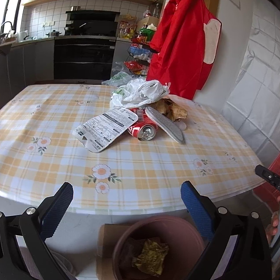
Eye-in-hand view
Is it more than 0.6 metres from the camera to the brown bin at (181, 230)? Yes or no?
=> No
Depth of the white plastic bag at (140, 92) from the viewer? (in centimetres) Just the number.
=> 35.9
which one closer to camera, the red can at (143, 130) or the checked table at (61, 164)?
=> checked table
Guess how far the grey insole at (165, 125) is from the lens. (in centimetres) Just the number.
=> 37.0
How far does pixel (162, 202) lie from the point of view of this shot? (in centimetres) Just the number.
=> 24.9
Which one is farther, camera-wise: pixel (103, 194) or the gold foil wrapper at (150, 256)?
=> gold foil wrapper at (150, 256)
